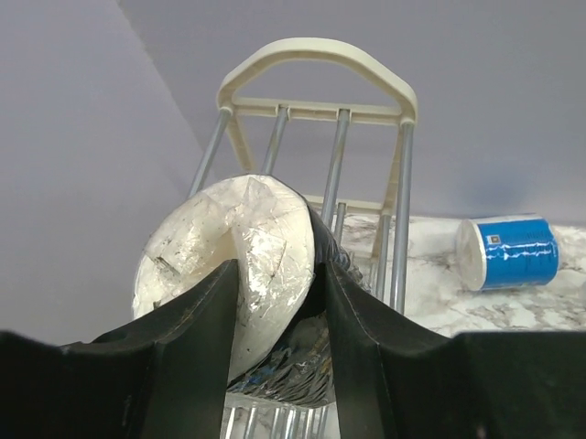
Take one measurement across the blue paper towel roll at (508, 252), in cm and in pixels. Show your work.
True size ≈ 10.2 cm
Edge pixels: (505, 217), (511, 286)
Apparent size = √((511 - 505)² + (286 - 217)²) = 69 px
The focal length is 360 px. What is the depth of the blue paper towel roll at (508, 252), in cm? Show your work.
Distance from the camera = focal length × true size / apparent size = 360 × 10.2 / 69 = 53.2 cm
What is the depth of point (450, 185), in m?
0.58
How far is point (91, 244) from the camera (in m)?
0.36
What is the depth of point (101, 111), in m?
0.37
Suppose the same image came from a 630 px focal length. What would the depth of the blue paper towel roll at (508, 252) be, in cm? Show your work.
Distance from the camera = focal length × true size / apparent size = 630 × 10.2 / 69 = 93.1 cm
